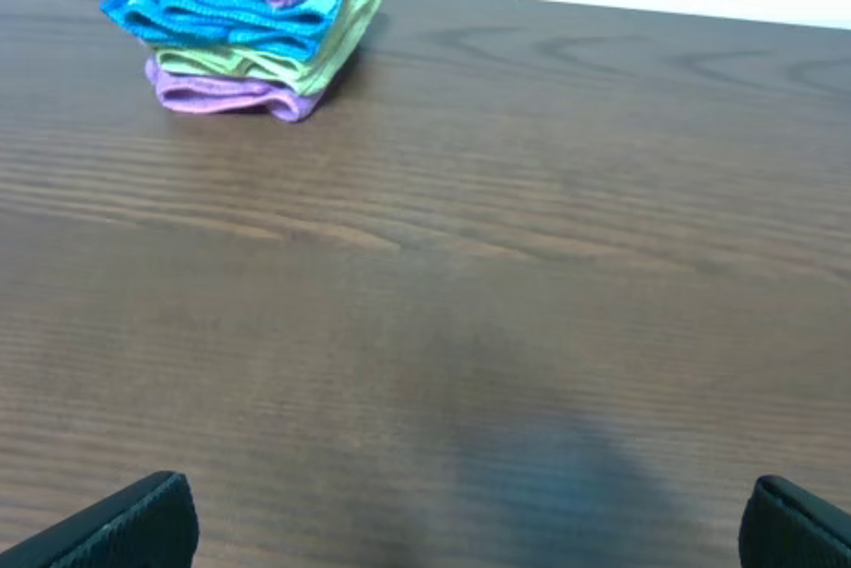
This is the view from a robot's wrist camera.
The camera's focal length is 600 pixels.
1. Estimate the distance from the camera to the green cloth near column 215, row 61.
It's about 0.360 metres away.
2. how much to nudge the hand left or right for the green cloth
Roughly 0.151 metres left for the green cloth.
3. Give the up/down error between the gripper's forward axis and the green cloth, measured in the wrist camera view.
Jog 0.041 metres up.
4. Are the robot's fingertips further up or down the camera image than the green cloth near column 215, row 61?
The robot's fingertips are further down in the camera image.
